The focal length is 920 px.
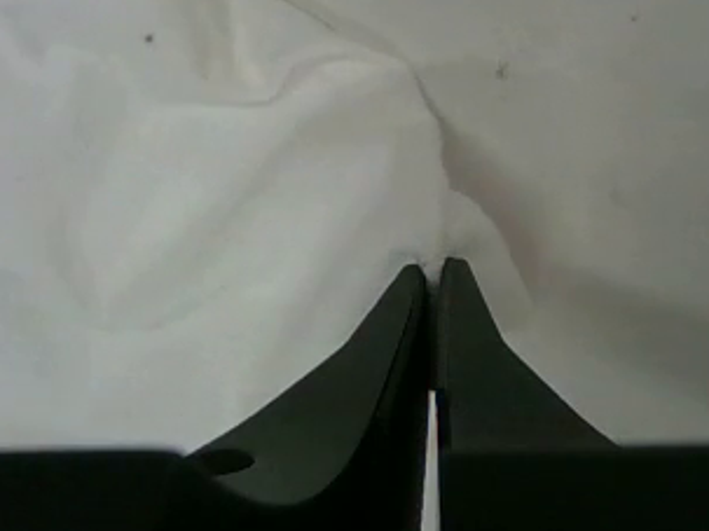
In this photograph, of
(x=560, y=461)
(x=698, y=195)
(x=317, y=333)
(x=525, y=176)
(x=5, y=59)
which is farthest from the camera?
(x=5, y=59)

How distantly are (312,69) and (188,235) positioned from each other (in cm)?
5.4

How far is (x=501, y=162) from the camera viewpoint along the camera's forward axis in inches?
7.16

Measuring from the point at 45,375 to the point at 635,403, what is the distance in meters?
0.183

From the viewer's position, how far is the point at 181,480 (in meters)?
0.037

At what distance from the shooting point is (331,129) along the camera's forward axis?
7.91 inches

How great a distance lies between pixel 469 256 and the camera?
0.622ft

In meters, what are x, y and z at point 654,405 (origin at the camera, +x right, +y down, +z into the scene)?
(0.057, 0.027, 0.172)

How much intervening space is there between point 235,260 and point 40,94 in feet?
0.253

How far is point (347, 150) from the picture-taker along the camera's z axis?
7.84 inches

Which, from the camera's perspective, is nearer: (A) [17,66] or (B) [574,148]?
(B) [574,148]

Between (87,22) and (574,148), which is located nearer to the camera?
(574,148)

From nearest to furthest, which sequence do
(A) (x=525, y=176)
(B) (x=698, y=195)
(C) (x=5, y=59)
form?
(B) (x=698, y=195) → (A) (x=525, y=176) → (C) (x=5, y=59)

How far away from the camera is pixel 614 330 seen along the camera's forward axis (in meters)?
0.174

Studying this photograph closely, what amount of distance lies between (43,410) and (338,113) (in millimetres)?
151

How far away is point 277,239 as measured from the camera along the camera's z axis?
0.215 m

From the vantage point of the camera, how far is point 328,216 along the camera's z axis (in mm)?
204

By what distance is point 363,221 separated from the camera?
0.650 ft

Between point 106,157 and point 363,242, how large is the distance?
83mm

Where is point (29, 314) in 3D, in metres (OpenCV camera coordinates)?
(-0.094, 0.013, 0.284)

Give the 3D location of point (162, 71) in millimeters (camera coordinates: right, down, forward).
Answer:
(-46, -47, 226)

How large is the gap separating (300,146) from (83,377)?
0.367 ft

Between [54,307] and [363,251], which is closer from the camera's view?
[363,251]
